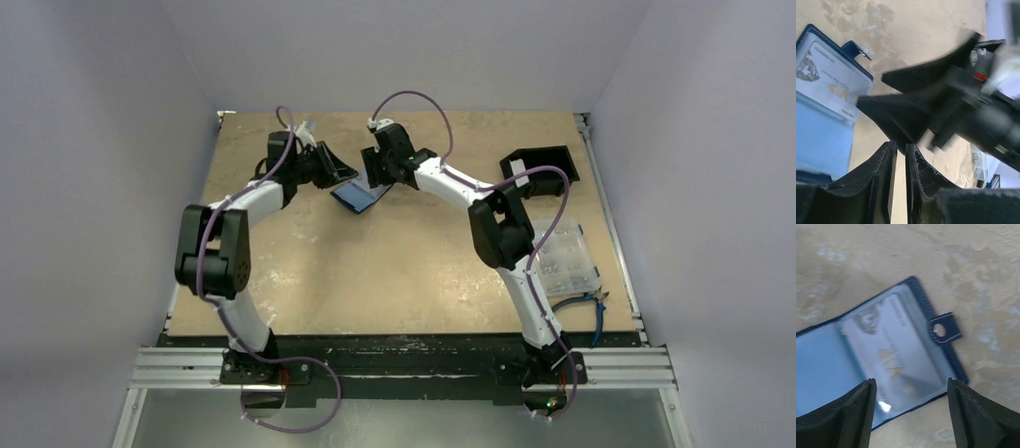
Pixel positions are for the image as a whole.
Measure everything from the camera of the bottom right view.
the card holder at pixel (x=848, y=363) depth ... 7.4 inches
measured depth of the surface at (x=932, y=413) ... 7.4 inches
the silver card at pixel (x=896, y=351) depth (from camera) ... 7.1 inches
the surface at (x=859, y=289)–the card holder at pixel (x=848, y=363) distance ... 2.6 inches
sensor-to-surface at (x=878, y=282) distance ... 7.8 inches
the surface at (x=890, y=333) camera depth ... 7.1 inches
